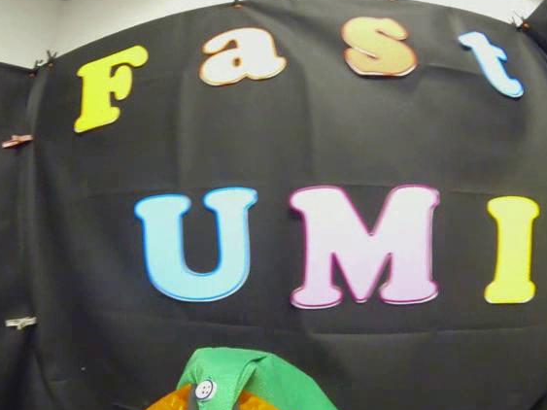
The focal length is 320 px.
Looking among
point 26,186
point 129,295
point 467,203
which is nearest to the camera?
point 467,203

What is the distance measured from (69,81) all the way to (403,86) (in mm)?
1125

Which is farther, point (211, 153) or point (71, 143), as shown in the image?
point (71, 143)

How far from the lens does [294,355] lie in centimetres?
69.2

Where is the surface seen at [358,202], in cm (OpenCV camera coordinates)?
(19.9, -1.1, 73.3)

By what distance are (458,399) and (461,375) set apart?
89mm

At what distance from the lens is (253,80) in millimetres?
820

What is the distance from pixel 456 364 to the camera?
62.2cm

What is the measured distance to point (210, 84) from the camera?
839mm

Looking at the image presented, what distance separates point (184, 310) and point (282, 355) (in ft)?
0.94

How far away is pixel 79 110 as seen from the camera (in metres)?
0.91

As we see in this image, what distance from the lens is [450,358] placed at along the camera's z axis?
630 millimetres

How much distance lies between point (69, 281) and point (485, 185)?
1.24 metres

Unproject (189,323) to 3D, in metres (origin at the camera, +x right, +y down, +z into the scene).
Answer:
(-0.211, 0.346, 0.744)

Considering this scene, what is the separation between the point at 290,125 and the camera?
785 mm

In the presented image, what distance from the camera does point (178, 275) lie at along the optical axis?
2.522 feet

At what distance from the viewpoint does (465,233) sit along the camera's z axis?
0.68 metres

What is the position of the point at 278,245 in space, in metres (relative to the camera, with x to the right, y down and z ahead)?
(0.012, 0.108, 0.744)

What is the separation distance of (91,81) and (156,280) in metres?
0.84

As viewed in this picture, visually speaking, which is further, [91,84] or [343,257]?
[91,84]

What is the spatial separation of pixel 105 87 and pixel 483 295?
4.322 feet

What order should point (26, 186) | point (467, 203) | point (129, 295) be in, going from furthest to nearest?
point (26, 186), point (129, 295), point (467, 203)
